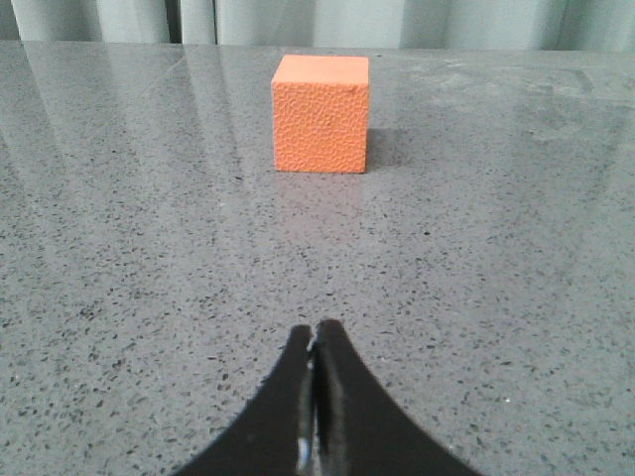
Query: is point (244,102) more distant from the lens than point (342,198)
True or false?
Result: true
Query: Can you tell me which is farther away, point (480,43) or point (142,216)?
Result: point (480,43)
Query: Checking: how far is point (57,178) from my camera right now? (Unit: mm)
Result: 312 millimeters
